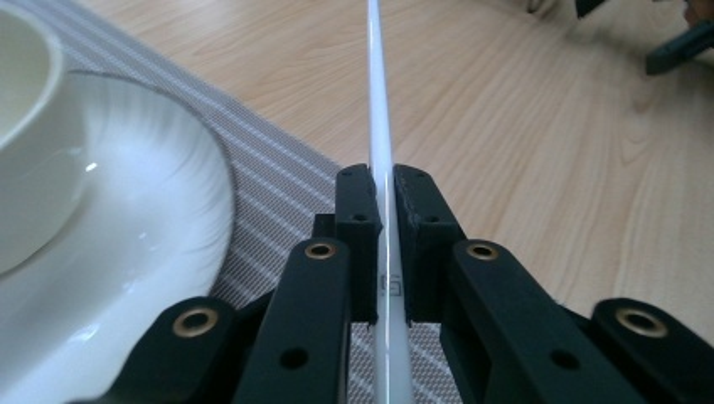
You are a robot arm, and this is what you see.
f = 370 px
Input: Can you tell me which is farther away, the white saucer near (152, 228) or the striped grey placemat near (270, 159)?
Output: Probably the striped grey placemat.
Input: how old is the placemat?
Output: Can't tell the placemat's age from a photo.
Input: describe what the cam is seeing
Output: A black gripper holds a long, thin white object over a light wood-look surface, with a grey striped placemat and white dishware on the left.
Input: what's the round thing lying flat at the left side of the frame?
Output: It's a white plate or saucer with a ribbed rim.
